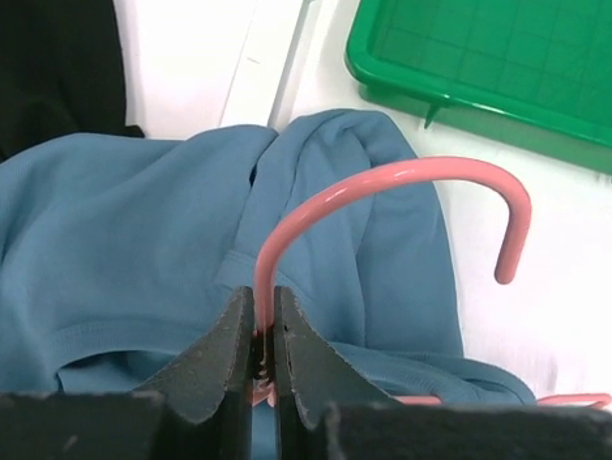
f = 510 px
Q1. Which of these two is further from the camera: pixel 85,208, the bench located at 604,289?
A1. The bench located at 604,289

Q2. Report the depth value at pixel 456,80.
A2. 35.3 centimeters

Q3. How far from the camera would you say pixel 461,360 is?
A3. 27.9 centimeters

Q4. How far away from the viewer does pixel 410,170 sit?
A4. 11.3 centimeters

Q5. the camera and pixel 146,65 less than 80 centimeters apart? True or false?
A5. True

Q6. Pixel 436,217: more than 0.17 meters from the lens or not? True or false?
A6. True

